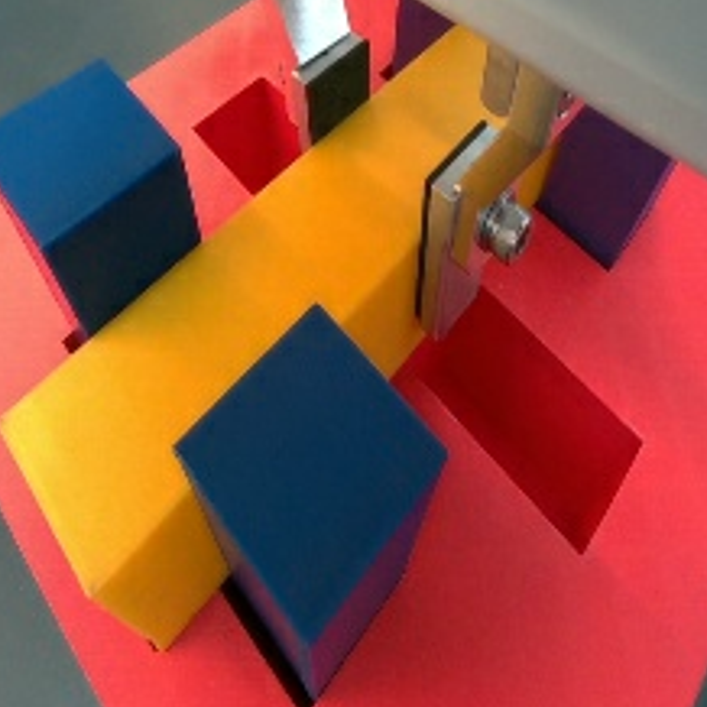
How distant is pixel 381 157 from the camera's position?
0.435 feet

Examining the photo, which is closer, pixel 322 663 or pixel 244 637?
pixel 322 663

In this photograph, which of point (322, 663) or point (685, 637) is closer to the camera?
point (322, 663)

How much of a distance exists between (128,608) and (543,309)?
129 mm

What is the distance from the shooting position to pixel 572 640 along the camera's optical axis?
118 mm

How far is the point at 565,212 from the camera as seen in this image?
0.17 m

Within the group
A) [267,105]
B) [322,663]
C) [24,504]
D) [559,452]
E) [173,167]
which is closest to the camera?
[322,663]

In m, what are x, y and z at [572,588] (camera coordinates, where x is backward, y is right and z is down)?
(-0.123, 0.054, 0.044)

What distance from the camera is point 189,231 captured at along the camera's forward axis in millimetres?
119

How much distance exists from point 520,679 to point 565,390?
6.8cm

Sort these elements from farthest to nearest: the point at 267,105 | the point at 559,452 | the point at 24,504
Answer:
the point at 267,105 > the point at 559,452 > the point at 24,504

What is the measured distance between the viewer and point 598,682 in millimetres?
115

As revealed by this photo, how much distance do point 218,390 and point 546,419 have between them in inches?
4.42

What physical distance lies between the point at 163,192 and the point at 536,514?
10.8 cm

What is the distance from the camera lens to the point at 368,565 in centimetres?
7.1

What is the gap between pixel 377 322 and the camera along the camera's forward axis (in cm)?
12.3

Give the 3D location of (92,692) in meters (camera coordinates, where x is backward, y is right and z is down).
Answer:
(-0.159, -0.082, 0.080)

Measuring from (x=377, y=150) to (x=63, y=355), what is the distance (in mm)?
99

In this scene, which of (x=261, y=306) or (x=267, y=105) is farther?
(x=267, y=105)

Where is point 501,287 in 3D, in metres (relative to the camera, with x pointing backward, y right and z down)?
(-0.161, 0.047, -0.016)

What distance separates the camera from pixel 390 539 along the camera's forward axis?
75mm

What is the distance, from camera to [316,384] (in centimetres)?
8.3

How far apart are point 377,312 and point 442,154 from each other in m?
0.04
